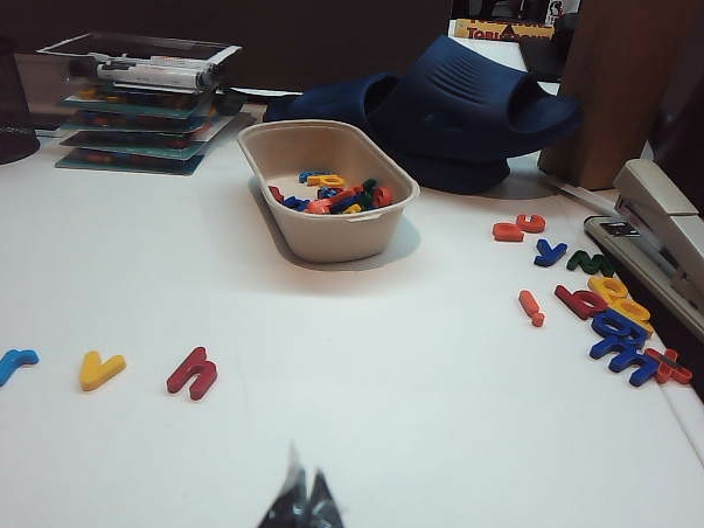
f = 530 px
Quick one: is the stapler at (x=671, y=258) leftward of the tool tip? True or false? false
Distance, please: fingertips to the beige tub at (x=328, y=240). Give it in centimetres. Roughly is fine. 28 centimetres.
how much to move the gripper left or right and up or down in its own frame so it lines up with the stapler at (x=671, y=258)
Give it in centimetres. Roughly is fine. Right 23 centimetres / down 10 centimetres.
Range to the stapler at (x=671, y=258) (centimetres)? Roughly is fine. 38 centimetres.
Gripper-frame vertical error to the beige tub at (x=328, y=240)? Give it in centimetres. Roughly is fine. Down 9 centimetres.
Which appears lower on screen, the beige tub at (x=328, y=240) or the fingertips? The fingertips.
